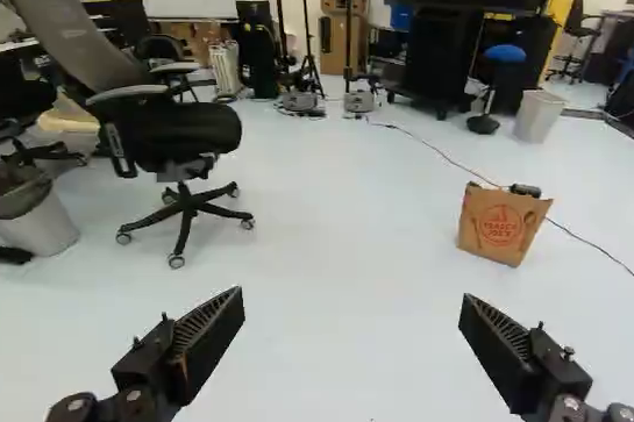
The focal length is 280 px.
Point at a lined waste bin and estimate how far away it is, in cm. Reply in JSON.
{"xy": [38, 223], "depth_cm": 120.4}
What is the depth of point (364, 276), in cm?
128.4
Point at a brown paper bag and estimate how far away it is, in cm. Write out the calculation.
Location: (498, 227)
Edge pixels: (494, 261), (509, 192)
Size in pixels = √((509 - 494)² + (261 - 192)²) = 71 px
Actual size ≈ 33.9 cm
Depth = focal length × actual size / size in pixels = 280 × 33.9 / 71 = 133.7 cm
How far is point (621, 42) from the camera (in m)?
4.50
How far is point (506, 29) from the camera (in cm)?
274.8
